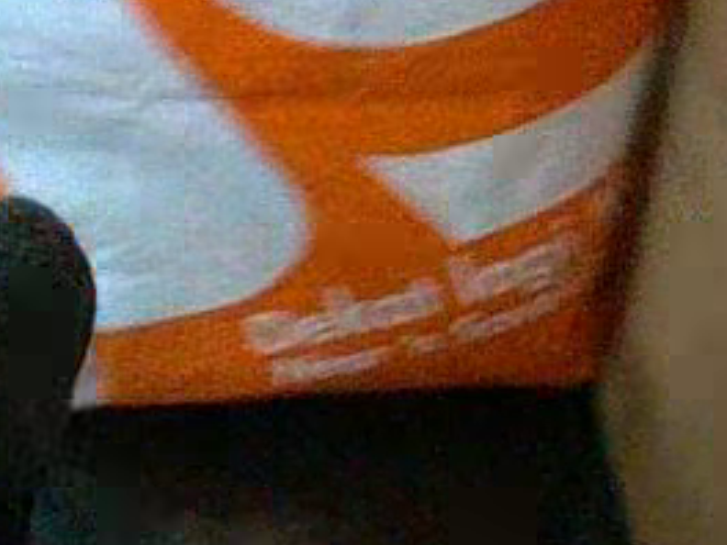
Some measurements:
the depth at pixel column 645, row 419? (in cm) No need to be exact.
I'd say 32 cm.
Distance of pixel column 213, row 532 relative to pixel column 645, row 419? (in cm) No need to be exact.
Estimated: 13 cm.
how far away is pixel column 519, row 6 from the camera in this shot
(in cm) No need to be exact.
Around 28 cm.
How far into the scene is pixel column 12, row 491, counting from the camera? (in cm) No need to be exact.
I'd say 8 cm.
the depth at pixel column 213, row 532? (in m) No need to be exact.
The depth is 0.33 m.
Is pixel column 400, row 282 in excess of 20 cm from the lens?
Yes
